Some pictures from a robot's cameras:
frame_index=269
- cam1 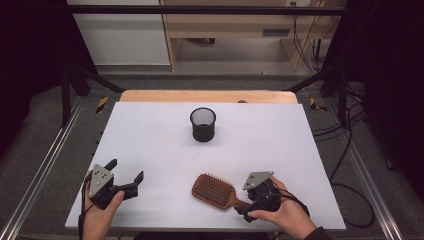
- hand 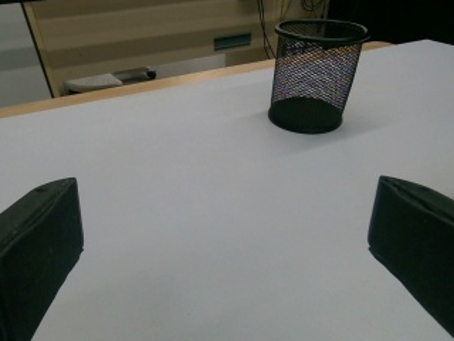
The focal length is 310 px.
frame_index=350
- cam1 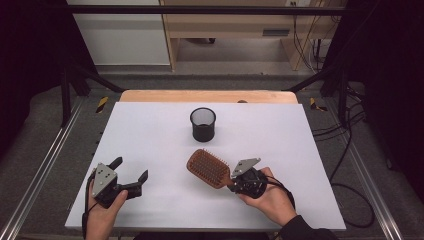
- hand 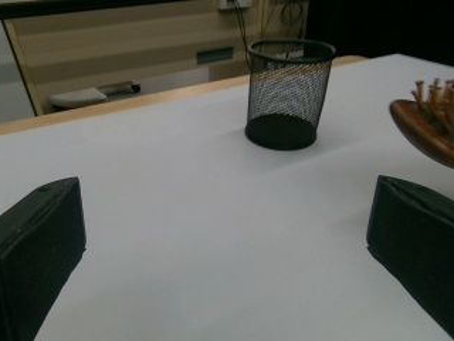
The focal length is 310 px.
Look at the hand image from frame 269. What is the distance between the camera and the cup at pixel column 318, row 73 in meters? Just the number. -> 0.296
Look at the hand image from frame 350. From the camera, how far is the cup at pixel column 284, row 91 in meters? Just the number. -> 0.303
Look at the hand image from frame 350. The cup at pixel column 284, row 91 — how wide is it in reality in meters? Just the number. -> 0.079
